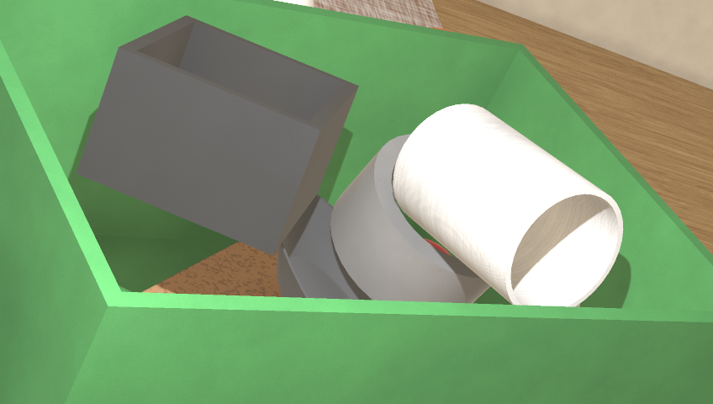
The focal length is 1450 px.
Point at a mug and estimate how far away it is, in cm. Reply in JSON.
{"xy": [497, 201], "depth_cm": 70.9}
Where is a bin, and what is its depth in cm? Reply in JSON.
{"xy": [217, 130], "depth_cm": 65.9}
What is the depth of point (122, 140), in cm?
66.7
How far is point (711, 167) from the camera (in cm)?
341.2
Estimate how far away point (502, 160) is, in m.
0.725
